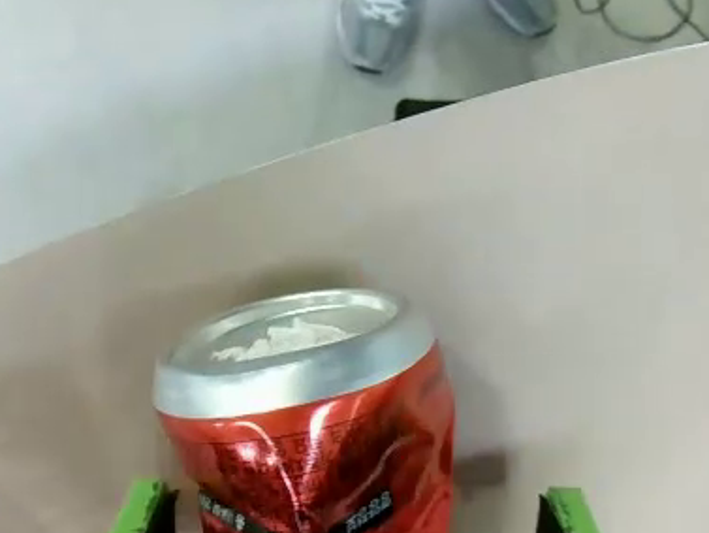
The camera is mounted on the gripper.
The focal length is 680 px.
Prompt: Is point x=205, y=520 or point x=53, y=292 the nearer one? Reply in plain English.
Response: In this photo, of point x=205, y=520 and point x=53, y=292, the one closer to the camera is point x=205, y=520.

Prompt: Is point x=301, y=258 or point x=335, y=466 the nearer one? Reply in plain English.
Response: In this photo, of point x=301, y=258 and point x=335, y=466, the one closer to the camera is point x=335, y=466.

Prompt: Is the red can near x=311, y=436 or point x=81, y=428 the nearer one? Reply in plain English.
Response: In this photo, of the red can near x=311, y=436 and point x=81, y=428, the one closer to the camera is the red can near x=311, y=436.

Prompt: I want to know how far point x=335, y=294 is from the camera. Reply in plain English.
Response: Point x=335, y=294 is at a depth of 127 millimetres.

